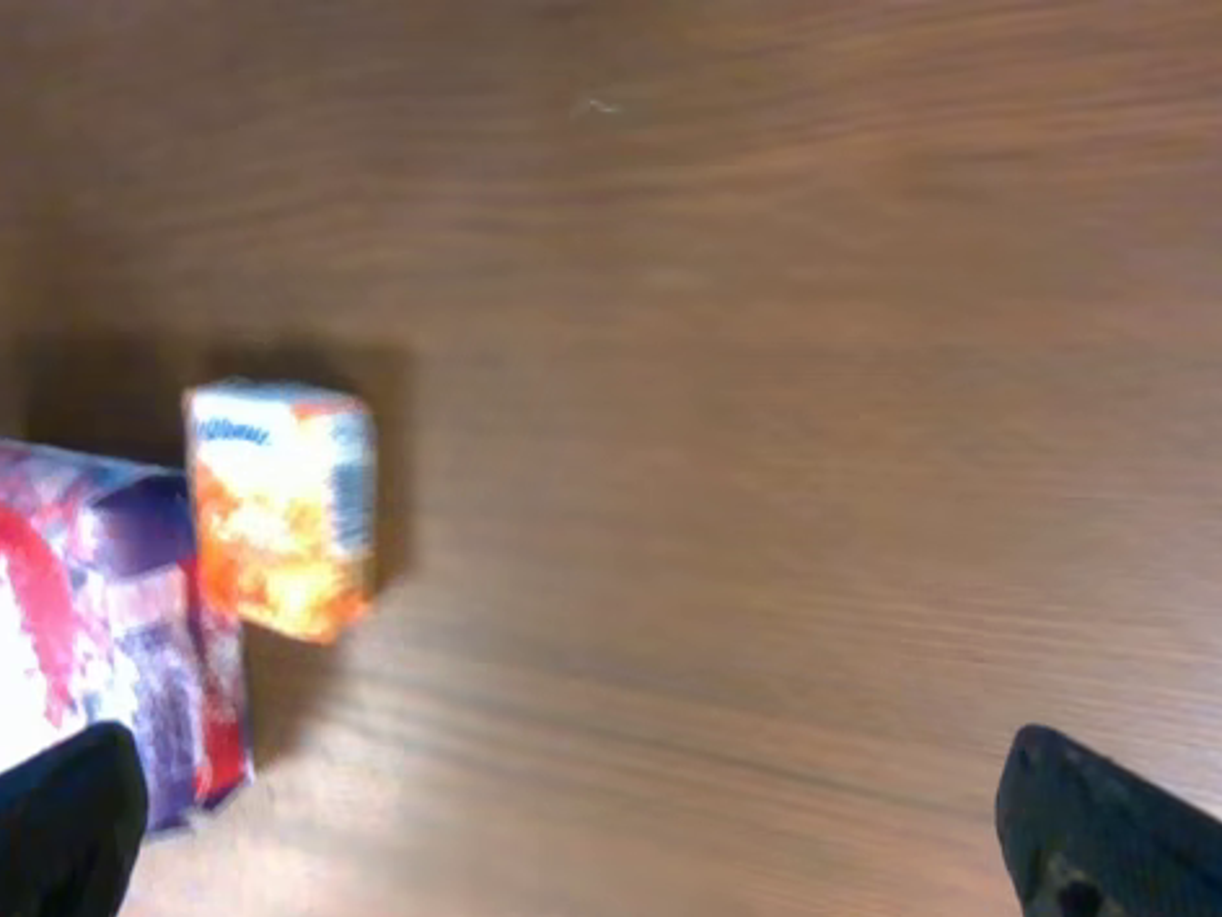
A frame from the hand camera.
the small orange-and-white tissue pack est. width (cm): 6
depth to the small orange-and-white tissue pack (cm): 25
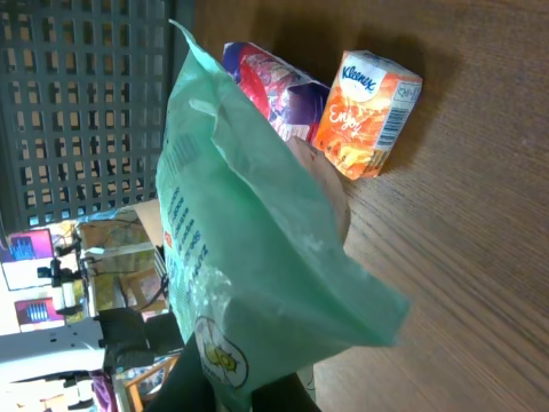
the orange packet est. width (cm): 5
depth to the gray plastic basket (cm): 47
